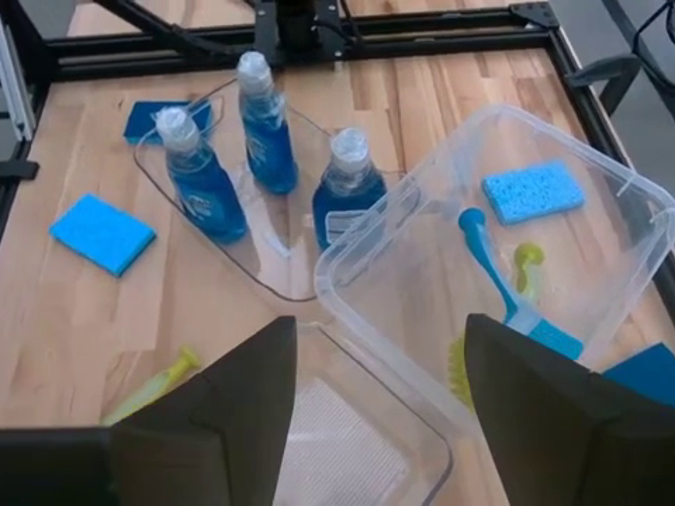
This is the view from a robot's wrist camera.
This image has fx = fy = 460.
In reality, the blue sponge near (97, 229) is 6.2 cm wide.
Looking through the camera, the blue brush near (473, 225) is about 46.9 cm away.
Straight-line distance, the blue brush near (473, 225) to the blue sponge near (97, 229): 41.2 cm.
